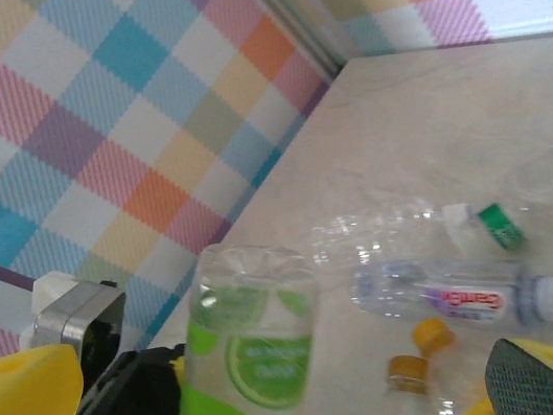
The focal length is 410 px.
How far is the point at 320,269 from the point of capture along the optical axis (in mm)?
519

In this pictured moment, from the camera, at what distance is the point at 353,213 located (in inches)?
20.90

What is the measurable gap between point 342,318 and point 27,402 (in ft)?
1.332

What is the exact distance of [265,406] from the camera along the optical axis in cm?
17.6

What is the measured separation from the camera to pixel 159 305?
0.773 m

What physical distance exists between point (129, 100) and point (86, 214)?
0.651 feet

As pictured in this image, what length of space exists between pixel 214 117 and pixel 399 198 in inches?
15.28

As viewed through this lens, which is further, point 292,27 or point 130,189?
point 292,27

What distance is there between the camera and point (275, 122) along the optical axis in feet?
2.634

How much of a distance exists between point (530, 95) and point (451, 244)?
0.624 feet

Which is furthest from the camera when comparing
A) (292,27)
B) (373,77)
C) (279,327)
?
(292,27)

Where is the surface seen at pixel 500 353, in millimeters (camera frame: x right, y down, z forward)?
(48, 32, 88)

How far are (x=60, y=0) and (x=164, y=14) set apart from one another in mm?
150

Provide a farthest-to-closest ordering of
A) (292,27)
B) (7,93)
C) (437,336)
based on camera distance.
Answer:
(292,27) > (7,93) > (437,336)

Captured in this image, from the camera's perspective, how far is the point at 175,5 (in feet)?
2.169

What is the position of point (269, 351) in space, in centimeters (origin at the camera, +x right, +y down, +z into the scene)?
(-0.3, 6.1, 17.2)

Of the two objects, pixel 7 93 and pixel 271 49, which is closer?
pixel 7 93

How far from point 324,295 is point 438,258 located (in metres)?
0.143

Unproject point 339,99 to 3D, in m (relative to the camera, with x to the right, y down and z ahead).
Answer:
(0.109, -0.187, 0.715)

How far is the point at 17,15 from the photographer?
1.849ft

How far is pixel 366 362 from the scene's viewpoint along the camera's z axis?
402 mm

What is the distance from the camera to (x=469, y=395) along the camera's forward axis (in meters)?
0.273
